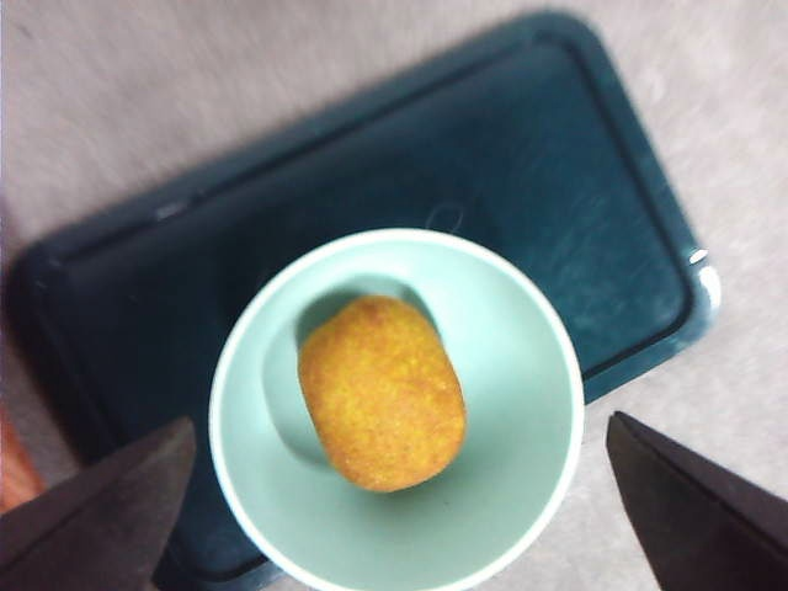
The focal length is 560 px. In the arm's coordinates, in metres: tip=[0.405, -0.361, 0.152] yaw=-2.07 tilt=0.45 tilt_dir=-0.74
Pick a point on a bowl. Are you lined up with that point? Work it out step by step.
Bowl: at (522, 454)
Going straight down, the gripper lands at: (383, 396)
Gap right in the picture ≈ 0.053 m
Gap up in the picture ≈ -0.024 m
Picture right, in the arm's axes = (cos(yaw), sin(yaw)) = (cos(-2.07), sin(-2.07)) = (-0.479, -0.878)
Picture up, in the arm's axes = (-sin(yaw), cos(yaw)) = (0.878, -0.479)
Move = gap right × picture right + gap up × picture up = 0.053 × (-0.479, -0.878) + (-0.024) × (0.878, -0.479) = (-0.046, -0.035) m
Target = tip + move = (0.405, -0.361) + (-0.046, -0.035) = (0.359, -0.396) m
Length of the move = √((-0.046)² + (-0.035)²) = 0.058 m
Lined up (within 0.02 m)? 0.058 ≥ 0.02, so no
